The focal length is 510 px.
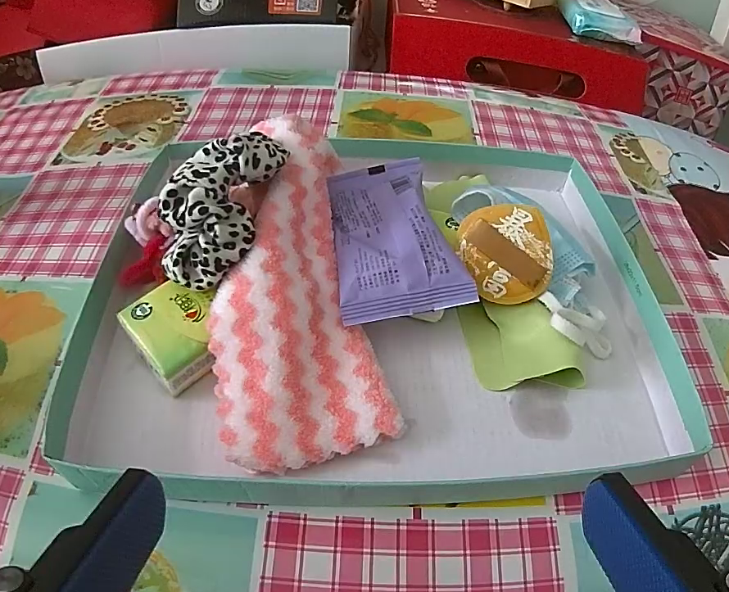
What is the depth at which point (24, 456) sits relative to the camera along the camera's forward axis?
19.5 centimetres

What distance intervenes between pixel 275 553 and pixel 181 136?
1.084 ft

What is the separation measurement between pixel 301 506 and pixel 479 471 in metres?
0.077

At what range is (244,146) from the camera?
8.43 inches

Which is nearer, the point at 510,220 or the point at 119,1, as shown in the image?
the point at 510,220

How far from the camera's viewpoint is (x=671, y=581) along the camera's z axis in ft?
0.205

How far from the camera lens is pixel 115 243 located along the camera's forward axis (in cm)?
25.1

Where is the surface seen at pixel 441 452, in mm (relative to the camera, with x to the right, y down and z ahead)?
(33, 67, 208)

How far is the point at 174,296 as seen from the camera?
8.93 inches

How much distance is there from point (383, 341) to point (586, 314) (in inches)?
4.38

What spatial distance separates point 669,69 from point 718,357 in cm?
51.7

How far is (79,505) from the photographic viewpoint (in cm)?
18.2

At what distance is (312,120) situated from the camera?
1.308ft

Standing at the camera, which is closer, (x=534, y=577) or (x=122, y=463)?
(x=534, y=577)

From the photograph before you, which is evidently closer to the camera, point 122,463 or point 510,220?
point 122,463

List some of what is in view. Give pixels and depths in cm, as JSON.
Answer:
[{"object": "tissue pack", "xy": [166, 341], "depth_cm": 21.2}, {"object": "leopard scrunchie", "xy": [211, 214], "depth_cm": 20.7}, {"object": "pink-and-white cloth", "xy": [289, 306], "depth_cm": 21.4}, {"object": "tray", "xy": [640, 323], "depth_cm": 25.0}]

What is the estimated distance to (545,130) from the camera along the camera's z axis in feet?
1.355

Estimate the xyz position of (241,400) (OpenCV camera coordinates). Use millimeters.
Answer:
(-50, 42, 198)
